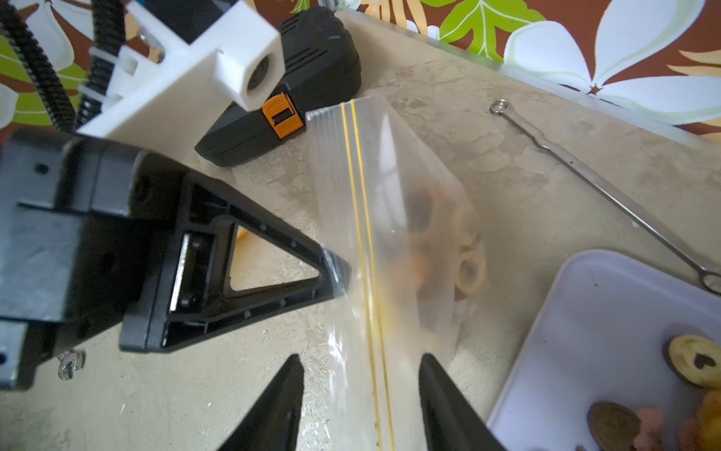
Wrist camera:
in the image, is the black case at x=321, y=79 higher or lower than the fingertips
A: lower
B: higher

B

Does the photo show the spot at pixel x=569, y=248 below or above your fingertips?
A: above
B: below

A

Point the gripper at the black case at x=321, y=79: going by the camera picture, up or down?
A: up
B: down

A

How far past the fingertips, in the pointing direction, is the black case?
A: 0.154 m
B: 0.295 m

B

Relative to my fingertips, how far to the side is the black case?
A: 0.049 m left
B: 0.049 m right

A

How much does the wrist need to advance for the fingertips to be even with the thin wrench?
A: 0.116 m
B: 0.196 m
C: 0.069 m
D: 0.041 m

B

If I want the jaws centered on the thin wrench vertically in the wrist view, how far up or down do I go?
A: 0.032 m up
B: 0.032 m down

A

